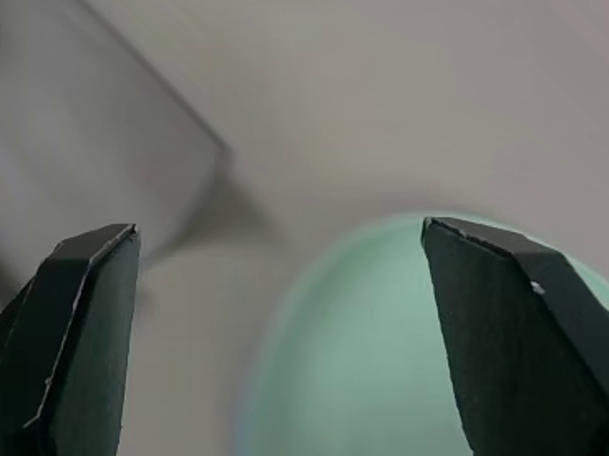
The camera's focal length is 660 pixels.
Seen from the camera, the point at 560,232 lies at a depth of 331 millimetres.
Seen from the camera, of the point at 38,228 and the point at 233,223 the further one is the point at 233,223.
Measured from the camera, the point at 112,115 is 239 millimetres away.
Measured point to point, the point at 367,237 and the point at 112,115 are 105 millimetres apart.
